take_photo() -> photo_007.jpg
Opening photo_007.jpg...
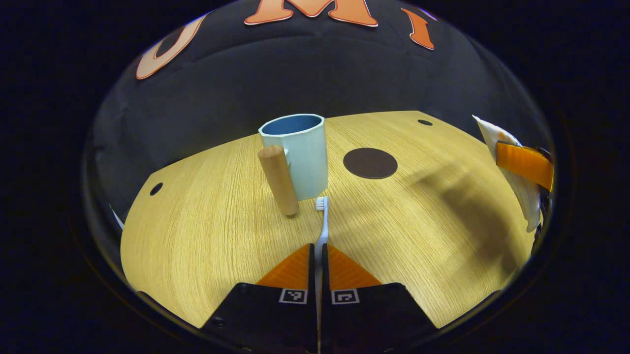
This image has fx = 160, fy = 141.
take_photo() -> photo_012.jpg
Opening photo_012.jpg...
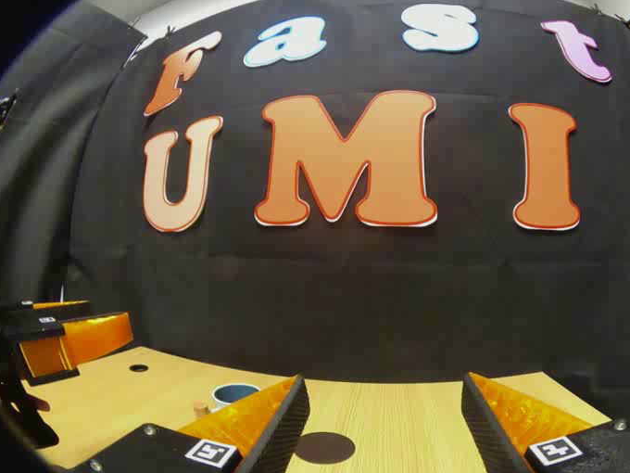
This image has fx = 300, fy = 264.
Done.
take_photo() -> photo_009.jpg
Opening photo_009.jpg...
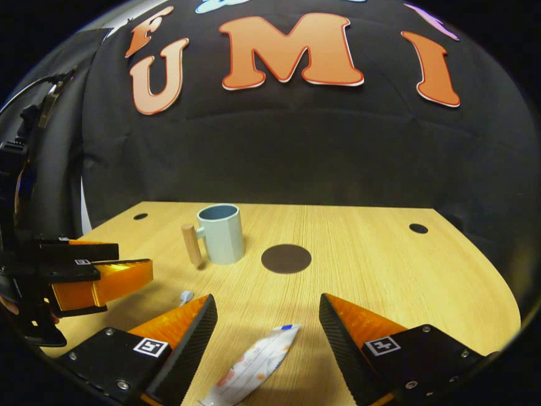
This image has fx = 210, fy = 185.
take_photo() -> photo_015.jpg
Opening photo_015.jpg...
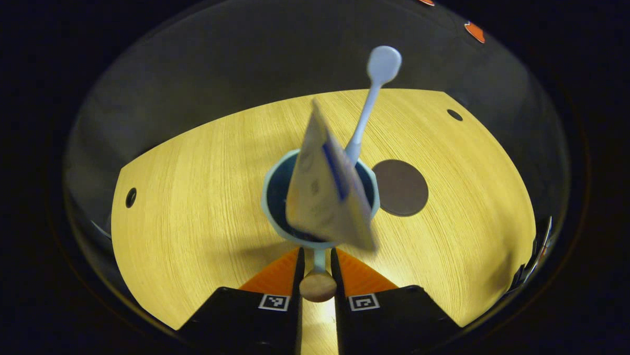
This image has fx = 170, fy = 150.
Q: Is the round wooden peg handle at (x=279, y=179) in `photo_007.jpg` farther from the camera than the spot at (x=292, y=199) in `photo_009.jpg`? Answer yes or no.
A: no
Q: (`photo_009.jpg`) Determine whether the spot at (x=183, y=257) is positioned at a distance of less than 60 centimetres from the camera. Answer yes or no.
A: yes
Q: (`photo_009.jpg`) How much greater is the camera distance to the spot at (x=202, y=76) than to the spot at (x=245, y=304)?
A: 17.9 centimetres
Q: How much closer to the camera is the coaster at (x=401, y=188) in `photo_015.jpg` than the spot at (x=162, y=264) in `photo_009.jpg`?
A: 9.1 centimetres
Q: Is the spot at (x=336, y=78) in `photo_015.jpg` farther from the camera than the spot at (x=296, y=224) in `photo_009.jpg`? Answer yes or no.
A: no
